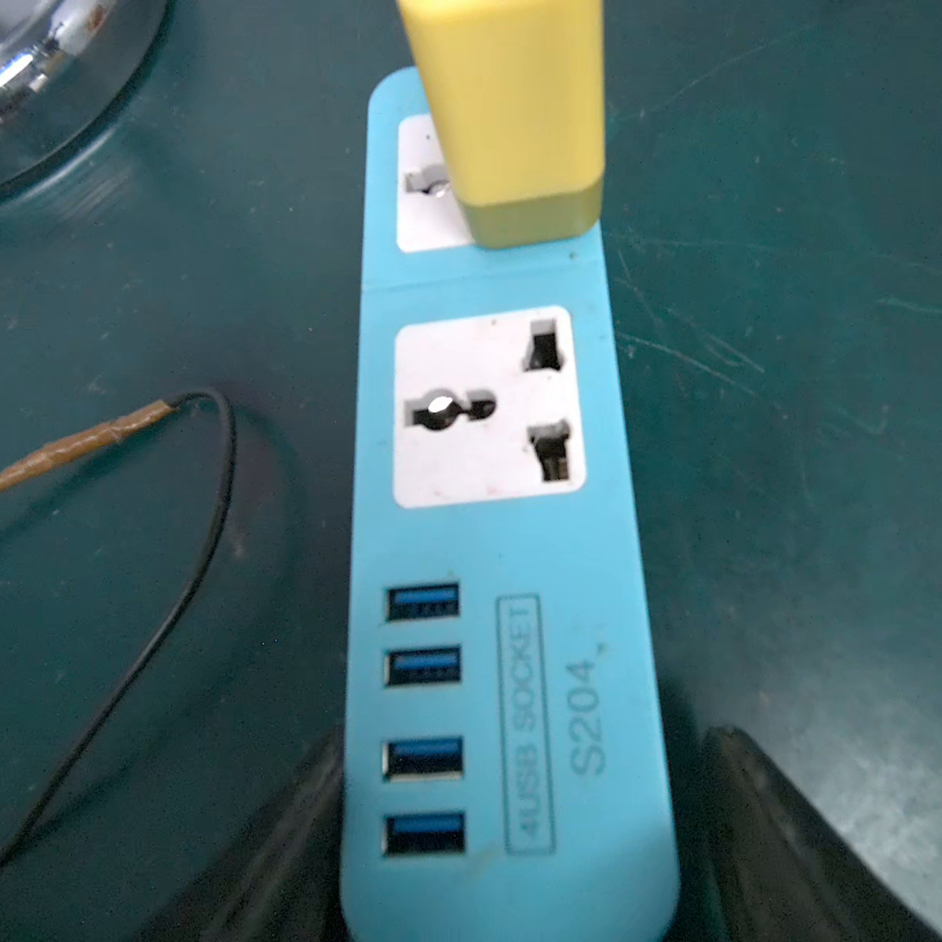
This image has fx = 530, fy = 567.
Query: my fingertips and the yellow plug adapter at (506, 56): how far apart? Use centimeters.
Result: 10
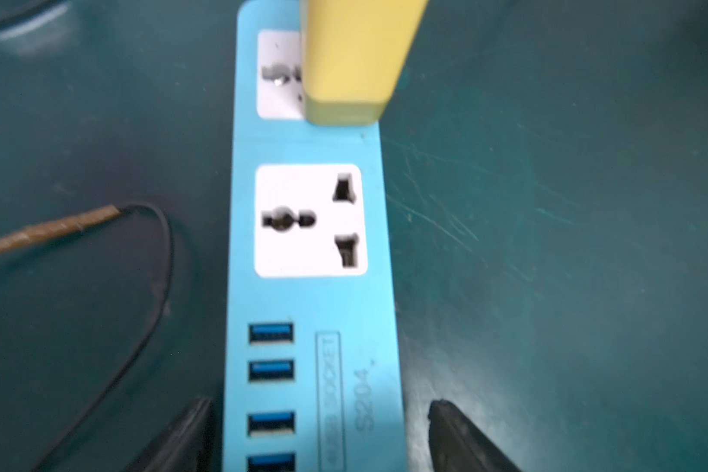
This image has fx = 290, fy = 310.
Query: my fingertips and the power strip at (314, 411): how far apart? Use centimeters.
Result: 2
